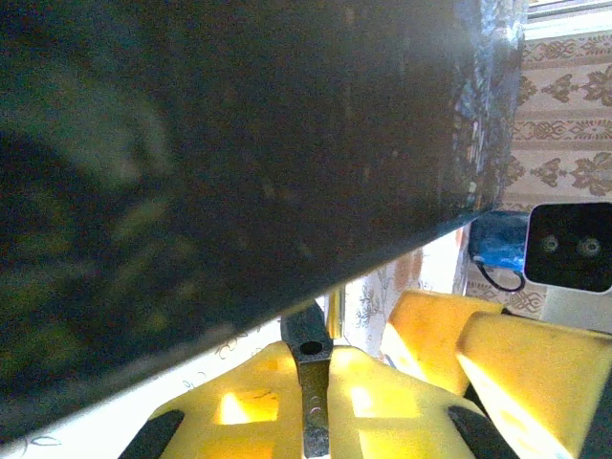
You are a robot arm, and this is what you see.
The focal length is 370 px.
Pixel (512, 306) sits 59.6 cm from the camera.
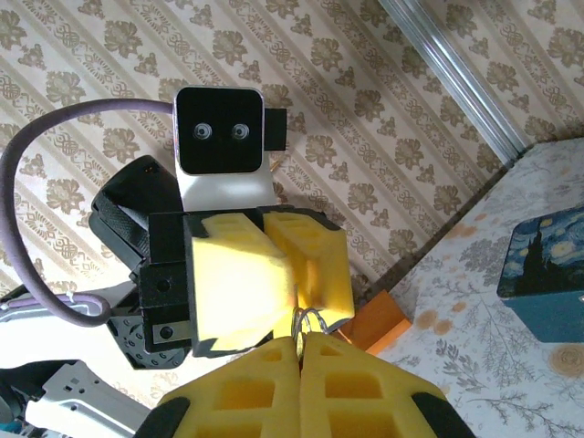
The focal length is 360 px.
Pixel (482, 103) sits 75.6 cm from the camera.
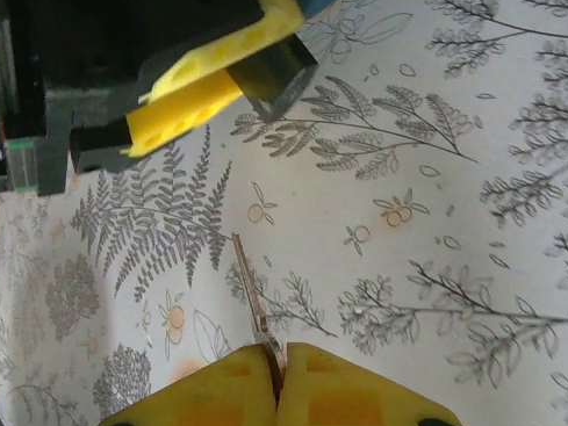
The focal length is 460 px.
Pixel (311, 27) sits 18.6 cm from the camera.
